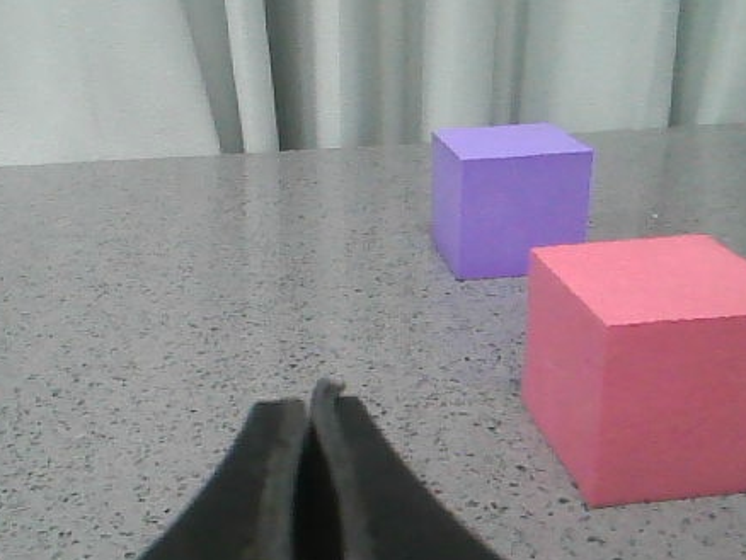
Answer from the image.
Which way, right or left, should the purple cube at pixel x=510, y=182 be pushed, as seen from the camera, to bring it to the middle of the picture? Return JSON. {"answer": "left"}
Taking x to grow rightward, would the offset dx = x_centre - x_object for the purple cube at pixel x=510, y=182 be positive or negative? Return JSON. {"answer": "negative"}
